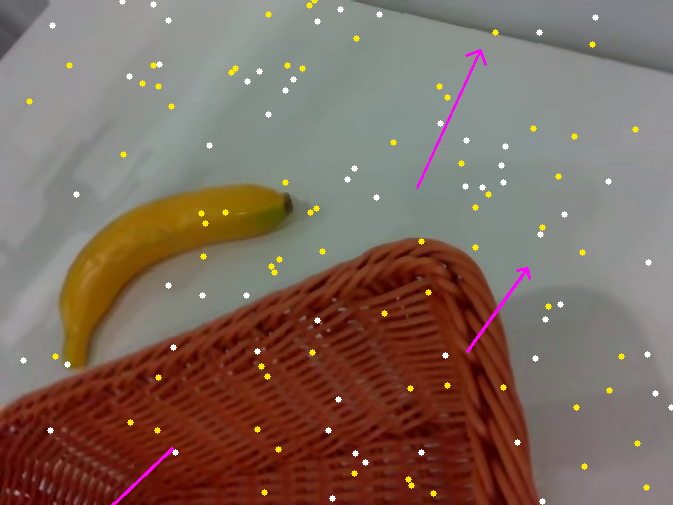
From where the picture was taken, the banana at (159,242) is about 43cm away.
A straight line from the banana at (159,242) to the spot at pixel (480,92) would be 23cm long.
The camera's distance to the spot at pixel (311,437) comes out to 32cm.
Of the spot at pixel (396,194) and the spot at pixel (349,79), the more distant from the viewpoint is the spot at pixel (349,79).
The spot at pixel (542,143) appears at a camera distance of 37cm.
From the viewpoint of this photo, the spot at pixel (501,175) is 37cm away.
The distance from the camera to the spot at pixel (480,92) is 41cm.
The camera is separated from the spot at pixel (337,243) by 40cm.
